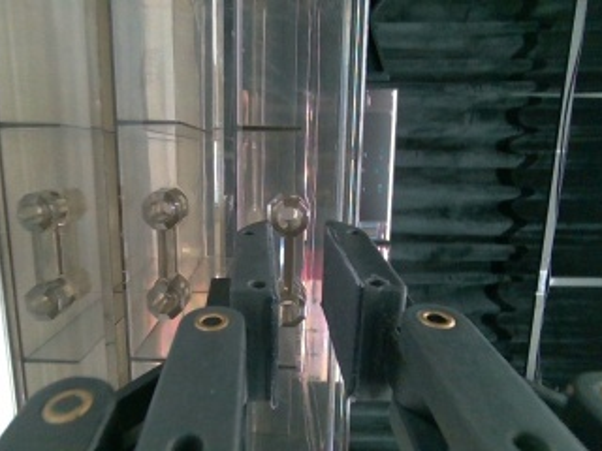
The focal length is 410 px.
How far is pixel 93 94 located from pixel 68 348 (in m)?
0.076

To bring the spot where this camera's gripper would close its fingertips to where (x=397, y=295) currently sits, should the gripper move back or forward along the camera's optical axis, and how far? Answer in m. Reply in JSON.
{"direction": "back", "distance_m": 0.035}

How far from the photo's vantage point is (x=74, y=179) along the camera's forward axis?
10.9 cm

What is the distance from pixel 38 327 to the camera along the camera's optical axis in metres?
0.116

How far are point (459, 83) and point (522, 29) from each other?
28.4 cm

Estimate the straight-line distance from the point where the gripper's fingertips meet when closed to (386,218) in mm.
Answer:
1380

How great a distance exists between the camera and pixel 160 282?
0.329ft

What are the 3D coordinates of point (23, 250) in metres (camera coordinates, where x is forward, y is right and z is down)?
(0.109, -0.079, 0.007)

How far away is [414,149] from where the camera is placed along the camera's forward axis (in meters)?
1.655

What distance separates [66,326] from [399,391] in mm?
98

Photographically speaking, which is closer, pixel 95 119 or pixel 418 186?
pixel 95 119

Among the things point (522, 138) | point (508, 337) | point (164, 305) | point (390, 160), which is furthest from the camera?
point (508, 337)

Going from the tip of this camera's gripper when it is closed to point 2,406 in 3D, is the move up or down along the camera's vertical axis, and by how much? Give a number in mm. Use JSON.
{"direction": "down", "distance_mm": 49}

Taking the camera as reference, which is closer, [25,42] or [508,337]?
[25,42]

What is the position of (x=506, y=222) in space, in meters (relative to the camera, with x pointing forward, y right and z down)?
(1.714, 0.818, -0.012)

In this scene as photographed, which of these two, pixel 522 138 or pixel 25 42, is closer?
pixel 25 42

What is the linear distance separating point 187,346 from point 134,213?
0.209 ft

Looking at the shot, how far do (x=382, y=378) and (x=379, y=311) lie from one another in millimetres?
14

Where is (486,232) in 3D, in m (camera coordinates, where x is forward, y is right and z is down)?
(1.721, 0.741, 0.026)

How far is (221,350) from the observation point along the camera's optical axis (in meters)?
0.061

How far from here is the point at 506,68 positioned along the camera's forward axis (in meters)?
1.603

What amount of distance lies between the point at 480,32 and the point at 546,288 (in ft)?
3.426

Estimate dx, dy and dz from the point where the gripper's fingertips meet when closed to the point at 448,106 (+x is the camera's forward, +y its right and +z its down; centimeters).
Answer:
(151.4, 56.4, -46.6)

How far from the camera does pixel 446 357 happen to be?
0.206ft

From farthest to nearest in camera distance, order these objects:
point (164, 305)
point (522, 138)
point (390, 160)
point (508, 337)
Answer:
point (508, 337)
point (522, 138)
point (390, 160)
point (164, 305)

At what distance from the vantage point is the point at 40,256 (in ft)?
0.349

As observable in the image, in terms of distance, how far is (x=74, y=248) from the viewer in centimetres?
11.1
